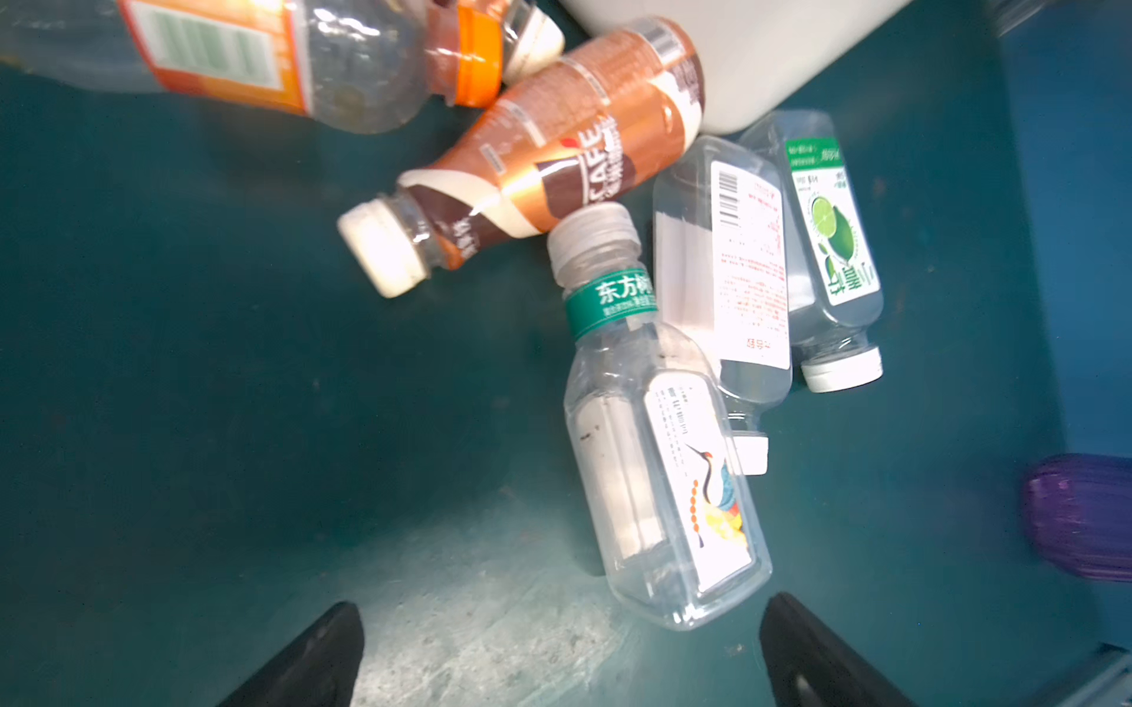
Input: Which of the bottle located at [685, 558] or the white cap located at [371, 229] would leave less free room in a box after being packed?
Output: The bottle.
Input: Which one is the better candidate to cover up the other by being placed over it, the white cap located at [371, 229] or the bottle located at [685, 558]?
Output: The bottle.
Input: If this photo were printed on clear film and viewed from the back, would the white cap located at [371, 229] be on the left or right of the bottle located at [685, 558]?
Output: Right.
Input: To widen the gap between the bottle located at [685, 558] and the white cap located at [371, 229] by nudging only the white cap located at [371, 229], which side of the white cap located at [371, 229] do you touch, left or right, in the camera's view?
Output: Right.
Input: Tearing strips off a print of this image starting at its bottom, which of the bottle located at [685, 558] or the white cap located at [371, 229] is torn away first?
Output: The bottle.
